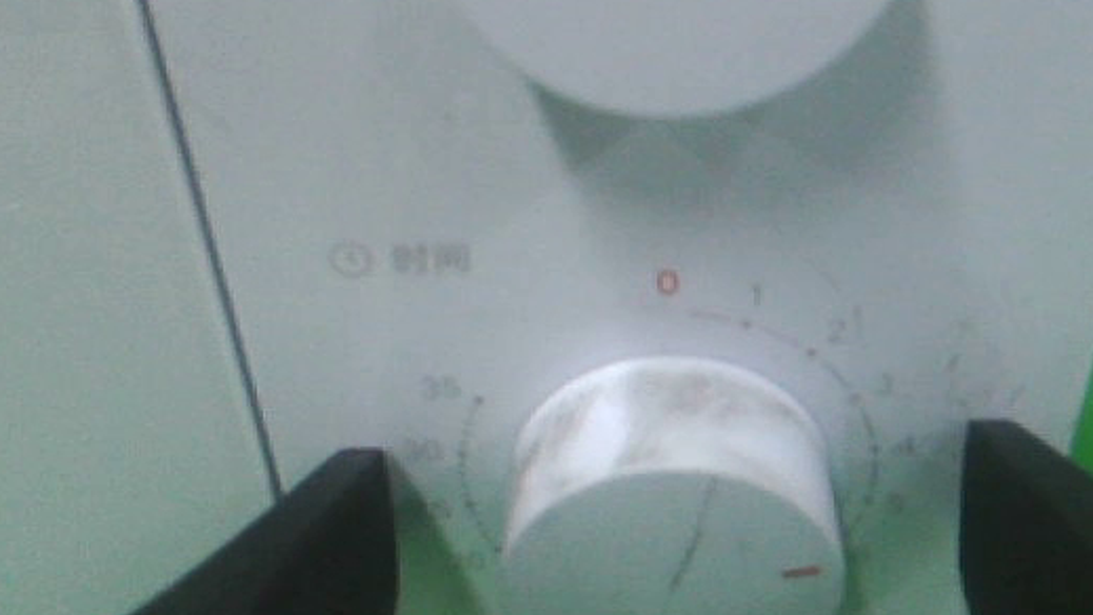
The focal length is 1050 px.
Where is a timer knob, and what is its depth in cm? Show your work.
Location: (674, 567)
Endpoints: (506, 528), (837, 528)
Apparent size = 837 - 506 = 331 px
Actual size ≈ 3.4 cm
Distance from the camera = focal length * actual size / apparent size = 1050 * 3.4 / 331 = 10.8 cm
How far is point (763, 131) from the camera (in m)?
0.10
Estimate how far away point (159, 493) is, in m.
0.13
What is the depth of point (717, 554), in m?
0.11
